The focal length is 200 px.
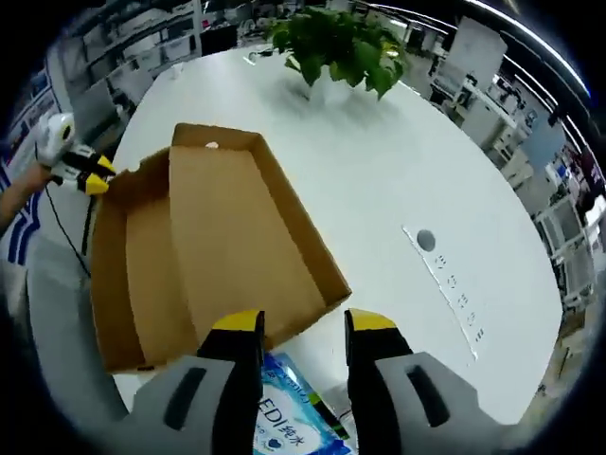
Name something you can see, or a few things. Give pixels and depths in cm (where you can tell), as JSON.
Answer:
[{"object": "wipes pack", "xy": [284, 422]}, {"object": "box", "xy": [218, 256], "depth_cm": 19.3}, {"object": "round socket plate", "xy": [426, 242], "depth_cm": 28.8}]

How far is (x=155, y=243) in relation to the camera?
10.20 inches

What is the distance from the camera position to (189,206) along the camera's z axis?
0.21 meters

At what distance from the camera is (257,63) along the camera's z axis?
0.70 metres

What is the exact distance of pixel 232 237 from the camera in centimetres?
21.7

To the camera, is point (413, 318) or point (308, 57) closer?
point (413, 318)

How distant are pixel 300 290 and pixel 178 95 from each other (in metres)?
0.82

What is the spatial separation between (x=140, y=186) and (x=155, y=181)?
0.03m

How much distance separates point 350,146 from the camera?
39.2cm

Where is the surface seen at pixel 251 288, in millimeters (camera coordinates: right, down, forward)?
(-53, 65, 191)

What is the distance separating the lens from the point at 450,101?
1.86m

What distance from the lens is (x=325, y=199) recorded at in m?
0.32

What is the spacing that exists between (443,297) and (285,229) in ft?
0.88

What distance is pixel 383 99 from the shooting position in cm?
55.1

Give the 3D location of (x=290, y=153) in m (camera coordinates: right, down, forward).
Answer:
(-0.027, -0.138, 0.370)

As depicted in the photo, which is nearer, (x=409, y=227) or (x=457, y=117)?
(x=409, y=227)

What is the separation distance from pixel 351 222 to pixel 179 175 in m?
0.26

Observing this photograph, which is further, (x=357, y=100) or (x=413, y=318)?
(x=357, y=100)
